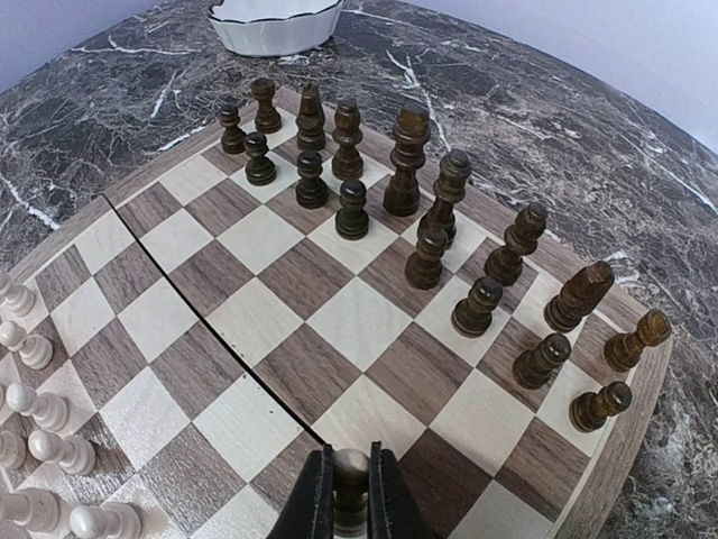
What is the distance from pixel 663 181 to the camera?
0.812 ft

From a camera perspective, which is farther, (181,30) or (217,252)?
(181,30)

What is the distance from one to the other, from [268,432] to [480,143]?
0.762 feet

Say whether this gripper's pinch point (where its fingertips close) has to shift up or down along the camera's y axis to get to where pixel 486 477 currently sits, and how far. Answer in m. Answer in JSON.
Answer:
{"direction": "down", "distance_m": 0.020}

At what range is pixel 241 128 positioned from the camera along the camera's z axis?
22.0cm

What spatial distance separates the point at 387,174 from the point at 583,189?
0.15 m

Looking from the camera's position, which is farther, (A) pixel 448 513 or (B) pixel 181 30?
(B) pixel 181 30

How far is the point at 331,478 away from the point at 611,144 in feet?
1.12

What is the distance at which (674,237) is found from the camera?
0.21 metres

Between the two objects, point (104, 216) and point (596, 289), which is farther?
point (104, 216)

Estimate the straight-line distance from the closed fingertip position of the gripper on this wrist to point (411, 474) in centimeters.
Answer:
3.5

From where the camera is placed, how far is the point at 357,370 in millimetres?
137

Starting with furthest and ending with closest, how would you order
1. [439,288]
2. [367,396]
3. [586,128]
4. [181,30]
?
[181,30] → [586,128] → [439,288] → [367,396]

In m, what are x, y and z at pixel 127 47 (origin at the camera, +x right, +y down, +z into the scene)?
(-0.285, -0.286, 0.382)

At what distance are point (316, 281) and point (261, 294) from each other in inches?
0.92

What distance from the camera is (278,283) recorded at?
6.21 inches

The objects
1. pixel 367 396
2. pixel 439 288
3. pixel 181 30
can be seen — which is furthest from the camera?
pixel 181 30

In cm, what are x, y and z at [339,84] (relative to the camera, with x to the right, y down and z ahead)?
(-0.7, -15.5, 29.7)

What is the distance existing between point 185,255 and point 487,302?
130 millimetres

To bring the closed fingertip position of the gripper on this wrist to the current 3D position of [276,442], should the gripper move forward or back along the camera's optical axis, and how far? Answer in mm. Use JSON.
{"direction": "forward", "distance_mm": 28}

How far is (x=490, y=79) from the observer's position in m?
0.31

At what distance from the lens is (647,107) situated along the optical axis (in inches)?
12.77

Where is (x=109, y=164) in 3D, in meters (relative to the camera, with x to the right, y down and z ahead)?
(-0.180, -0.080, 0.244)

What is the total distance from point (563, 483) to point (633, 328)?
8.3 centimetres

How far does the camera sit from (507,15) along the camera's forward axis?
396 mm

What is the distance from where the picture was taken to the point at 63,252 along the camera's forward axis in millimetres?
166

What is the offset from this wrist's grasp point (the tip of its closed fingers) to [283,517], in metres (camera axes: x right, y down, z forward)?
(-0.012, -0.006, -0.033)
